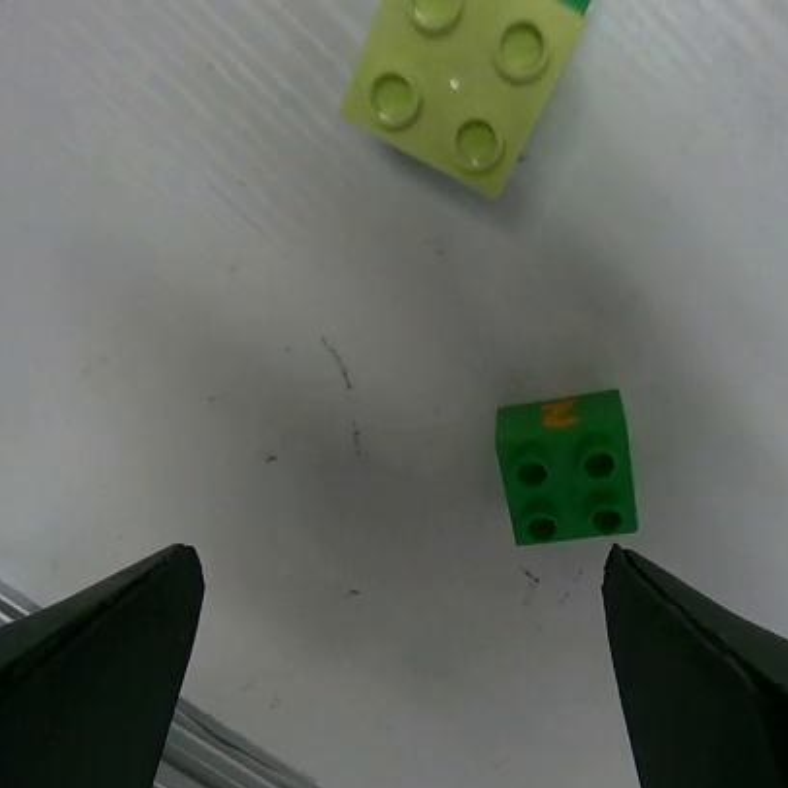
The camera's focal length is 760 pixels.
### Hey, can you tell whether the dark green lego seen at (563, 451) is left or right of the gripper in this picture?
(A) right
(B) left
(A) right

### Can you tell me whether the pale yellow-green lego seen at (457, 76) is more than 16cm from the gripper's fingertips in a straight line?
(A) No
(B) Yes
(A) No

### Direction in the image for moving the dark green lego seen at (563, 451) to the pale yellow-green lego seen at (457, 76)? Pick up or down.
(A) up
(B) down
(A) up

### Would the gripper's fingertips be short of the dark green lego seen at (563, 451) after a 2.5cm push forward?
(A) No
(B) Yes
(B) Yes

